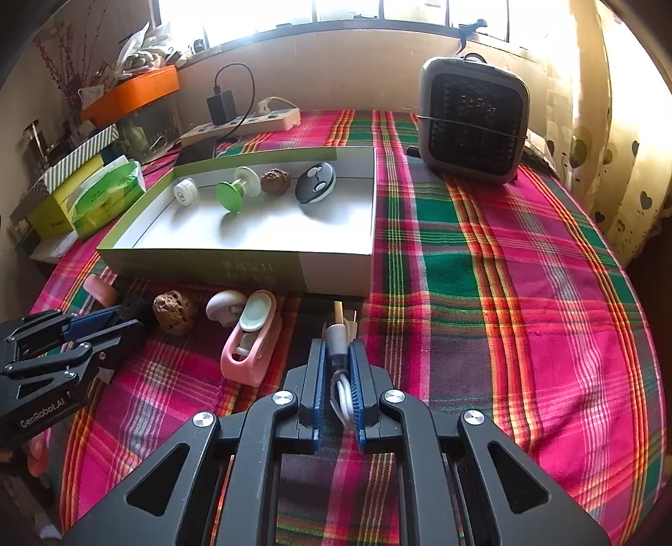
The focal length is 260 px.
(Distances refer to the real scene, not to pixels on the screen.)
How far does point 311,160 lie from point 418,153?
5.55 inches

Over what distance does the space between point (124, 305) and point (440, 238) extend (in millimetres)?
237

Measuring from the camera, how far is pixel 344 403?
0.100 meters

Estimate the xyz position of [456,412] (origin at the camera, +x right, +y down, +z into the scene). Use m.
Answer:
(0.060, 0.064, 0.104)

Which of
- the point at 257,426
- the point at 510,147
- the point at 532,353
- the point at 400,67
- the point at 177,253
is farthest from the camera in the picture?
the point at 400,67

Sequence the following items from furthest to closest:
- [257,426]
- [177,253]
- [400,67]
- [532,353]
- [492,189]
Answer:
[400,67], [492,189], [177,253], [532,353], [257,426]

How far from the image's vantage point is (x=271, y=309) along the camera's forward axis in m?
0.128

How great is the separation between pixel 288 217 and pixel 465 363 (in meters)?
0.168

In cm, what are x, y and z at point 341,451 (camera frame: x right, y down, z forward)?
(0.3, 7.7, 9.8)

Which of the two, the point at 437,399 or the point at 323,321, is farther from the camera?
the point at 323,321

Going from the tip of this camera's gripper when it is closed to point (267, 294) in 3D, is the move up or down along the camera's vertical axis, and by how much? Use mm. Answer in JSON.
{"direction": "up", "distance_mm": 30}

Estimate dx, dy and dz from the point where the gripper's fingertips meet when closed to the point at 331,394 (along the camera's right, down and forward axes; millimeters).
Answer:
(-2, 14, -22)

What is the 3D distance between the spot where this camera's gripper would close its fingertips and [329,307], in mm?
30

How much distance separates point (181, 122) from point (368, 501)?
0.792 m

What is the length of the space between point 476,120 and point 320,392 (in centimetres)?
26.1

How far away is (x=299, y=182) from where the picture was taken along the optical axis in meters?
0.221

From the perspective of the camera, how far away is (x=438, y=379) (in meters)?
0.117

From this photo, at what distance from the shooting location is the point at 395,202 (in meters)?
0.216

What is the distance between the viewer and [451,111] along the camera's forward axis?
190mm

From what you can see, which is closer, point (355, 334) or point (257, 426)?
point (257, 426)

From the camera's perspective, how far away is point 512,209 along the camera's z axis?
20.6cm

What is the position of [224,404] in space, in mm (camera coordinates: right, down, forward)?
(-57, 64, 115)

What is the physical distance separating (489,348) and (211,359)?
159 millimetres

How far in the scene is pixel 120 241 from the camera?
0.616ft

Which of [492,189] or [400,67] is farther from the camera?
[400,67]

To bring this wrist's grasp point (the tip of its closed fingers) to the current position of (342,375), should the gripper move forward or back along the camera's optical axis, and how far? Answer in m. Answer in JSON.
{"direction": "back", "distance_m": 0.021}

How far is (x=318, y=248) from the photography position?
0.181 m
